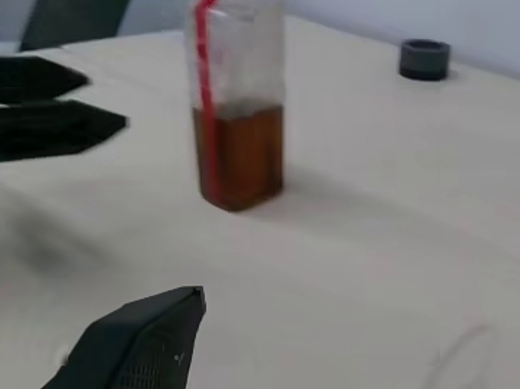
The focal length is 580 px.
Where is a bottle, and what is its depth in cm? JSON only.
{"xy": [236, 47], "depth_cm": 35.4}
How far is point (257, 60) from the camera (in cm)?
36.9
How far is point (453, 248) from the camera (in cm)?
37.5
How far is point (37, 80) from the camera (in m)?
0.328
